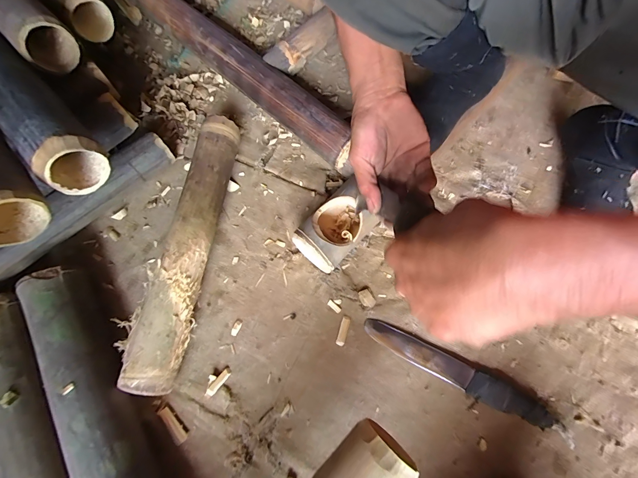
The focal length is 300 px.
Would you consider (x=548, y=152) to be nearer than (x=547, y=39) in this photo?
No

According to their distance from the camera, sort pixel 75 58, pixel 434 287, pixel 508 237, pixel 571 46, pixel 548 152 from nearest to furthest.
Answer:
pixel 508 237
pixel 434 287
pixel 571 46
pixel 75 58
pixel 548 152

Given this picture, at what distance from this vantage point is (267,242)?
0.488m

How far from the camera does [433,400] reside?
0.411 m

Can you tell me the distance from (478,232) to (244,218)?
0.400 meters

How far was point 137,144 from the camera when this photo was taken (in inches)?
18.65

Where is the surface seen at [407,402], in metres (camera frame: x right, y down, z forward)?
(0.121, 0.224, 0.410)

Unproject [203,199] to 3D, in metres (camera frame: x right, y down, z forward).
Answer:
(-0.173, -0.060, 0.450)

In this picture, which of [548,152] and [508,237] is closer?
[508,237]

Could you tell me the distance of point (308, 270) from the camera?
18.52 inches

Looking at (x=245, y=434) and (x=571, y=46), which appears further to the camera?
(x=245, y=434)

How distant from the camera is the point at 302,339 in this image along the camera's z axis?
0.440 metres

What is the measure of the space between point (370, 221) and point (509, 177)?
27.4 cm

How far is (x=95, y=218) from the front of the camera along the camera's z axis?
0.474 meters

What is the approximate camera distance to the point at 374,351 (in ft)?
1.422

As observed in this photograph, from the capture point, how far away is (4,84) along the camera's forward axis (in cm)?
33.8

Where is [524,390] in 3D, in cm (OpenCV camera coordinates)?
(27.6, 20.4, 40.2)

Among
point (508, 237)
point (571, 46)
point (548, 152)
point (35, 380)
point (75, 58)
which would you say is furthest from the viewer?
point (548, 152)

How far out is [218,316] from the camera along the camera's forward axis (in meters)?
0.455

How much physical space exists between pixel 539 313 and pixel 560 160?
0.491 meters

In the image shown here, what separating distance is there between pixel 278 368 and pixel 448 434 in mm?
245

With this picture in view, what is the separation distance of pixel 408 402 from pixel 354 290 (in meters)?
0.167

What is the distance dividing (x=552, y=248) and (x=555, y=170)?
484 millimetres
